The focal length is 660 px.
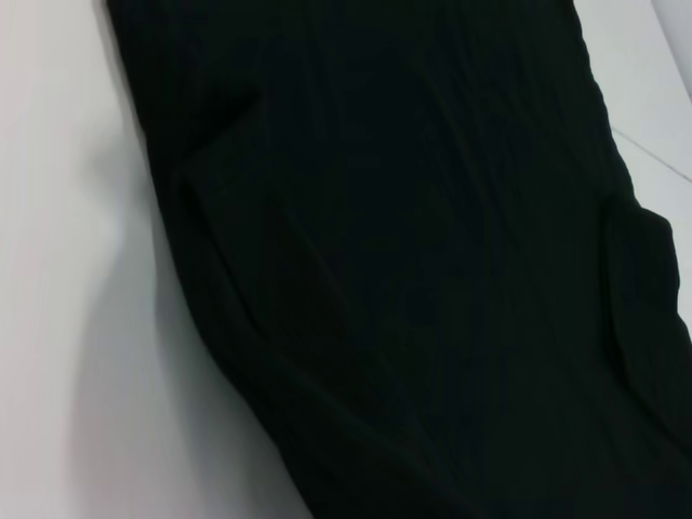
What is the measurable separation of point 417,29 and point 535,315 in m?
0.19

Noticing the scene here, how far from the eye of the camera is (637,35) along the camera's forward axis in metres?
0.85

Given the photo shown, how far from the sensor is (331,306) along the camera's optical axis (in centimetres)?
25.7

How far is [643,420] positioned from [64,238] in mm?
382

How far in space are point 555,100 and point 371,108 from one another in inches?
10.01

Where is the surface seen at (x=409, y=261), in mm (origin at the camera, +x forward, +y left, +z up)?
(319, -34, 1)

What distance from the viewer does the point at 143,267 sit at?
0.22 m

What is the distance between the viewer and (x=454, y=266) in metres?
0.34

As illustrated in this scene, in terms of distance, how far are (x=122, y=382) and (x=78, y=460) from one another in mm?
25

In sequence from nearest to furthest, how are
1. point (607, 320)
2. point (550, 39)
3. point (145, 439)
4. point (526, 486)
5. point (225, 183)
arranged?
point (145, 439), point (225, 183), point (526, 486), point (607, 320), point (550, 39)

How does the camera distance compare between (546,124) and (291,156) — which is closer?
(291,156)

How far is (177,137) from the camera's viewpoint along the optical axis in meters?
0.24

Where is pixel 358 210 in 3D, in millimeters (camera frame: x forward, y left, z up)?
(307, -9, 25)

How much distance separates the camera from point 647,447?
16.62 inches

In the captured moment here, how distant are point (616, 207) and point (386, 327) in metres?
0.32

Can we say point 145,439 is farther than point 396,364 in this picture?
No

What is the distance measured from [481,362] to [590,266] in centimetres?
18.0

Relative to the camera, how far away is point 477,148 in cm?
41.2

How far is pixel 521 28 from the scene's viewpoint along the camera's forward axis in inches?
21.44

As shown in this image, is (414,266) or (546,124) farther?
(546,124)

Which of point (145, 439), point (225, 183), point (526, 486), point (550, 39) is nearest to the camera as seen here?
point (145, 439)

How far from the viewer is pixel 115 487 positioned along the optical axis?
18.4cm

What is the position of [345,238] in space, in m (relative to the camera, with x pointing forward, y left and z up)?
(0.292, -0.003, 0.011)
